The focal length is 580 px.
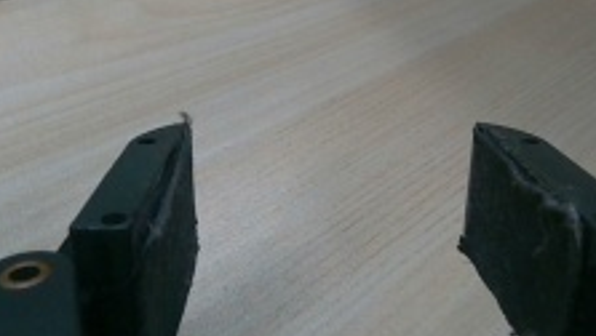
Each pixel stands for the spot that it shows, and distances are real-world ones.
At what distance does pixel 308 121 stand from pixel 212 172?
0.112 ft

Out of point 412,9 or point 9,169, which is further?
point 412,9

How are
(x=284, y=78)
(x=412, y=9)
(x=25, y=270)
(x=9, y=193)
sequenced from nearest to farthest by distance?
(x=25, y=270), (x=9, y=193), (x=284, y=78), (x=412, y=9)

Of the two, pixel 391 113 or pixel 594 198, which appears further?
pixel 391 113

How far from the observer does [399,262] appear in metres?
0.148

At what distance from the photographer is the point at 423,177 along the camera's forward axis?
6.51 inches

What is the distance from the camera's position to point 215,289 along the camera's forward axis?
0.131m

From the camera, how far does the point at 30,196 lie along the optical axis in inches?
5.19

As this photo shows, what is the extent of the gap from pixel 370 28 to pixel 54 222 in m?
0.121

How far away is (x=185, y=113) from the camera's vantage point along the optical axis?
15.7cm

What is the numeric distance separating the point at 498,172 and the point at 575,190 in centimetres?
1.5

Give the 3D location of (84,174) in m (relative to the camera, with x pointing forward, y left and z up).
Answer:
(0.138, 0.051, -0.001)

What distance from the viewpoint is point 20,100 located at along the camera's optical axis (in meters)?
0.145

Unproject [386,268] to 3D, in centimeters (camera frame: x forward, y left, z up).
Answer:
(14.6, -2.2, -2.4)

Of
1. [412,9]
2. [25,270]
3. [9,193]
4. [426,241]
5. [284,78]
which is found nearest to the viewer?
[25,270]

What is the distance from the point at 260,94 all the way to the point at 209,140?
2.3 centimetres

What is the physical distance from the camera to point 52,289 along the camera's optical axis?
0.063m

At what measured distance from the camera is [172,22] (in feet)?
0.572

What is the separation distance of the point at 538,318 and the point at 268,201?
3.07 inches

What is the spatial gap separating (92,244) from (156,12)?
0.124 metres

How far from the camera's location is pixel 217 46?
0.173 metres

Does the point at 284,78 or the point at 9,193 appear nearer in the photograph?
the point at 9,193

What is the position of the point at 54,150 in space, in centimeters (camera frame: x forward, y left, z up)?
(14.0, 5.9, 0.4)
